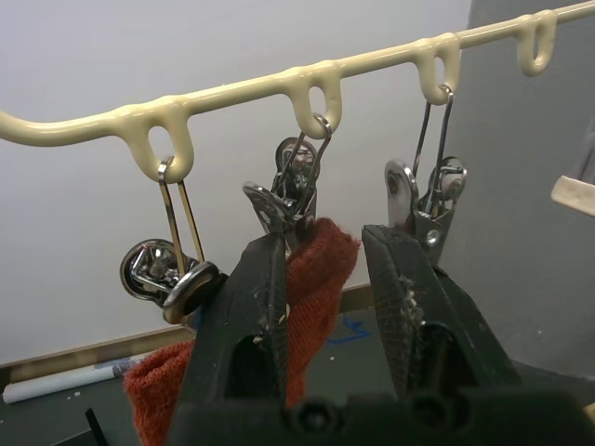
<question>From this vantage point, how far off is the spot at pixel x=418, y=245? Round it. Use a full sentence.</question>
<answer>The spot at pixel x=418, y=245 is at a depth of 8 centimetres.</answer>
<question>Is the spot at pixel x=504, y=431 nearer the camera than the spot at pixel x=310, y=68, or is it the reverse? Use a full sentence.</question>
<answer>Of the spot at pixel x=504, y=431 and the spot at pixel x=310, y=68, the camera is closer to the spot at pixel x=504, y=431.</answer>
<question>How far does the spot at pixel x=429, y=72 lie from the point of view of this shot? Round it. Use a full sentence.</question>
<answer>The camera sees the spot at pixel x=429, y=72 at a depth of 12 centimetres.</answer>
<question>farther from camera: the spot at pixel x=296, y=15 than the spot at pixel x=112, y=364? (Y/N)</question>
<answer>N</answer>
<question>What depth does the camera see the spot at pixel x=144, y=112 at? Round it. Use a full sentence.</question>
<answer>From the lens, the spot at pixel x=144, y=112 is about 9 centimetres away.</answer>
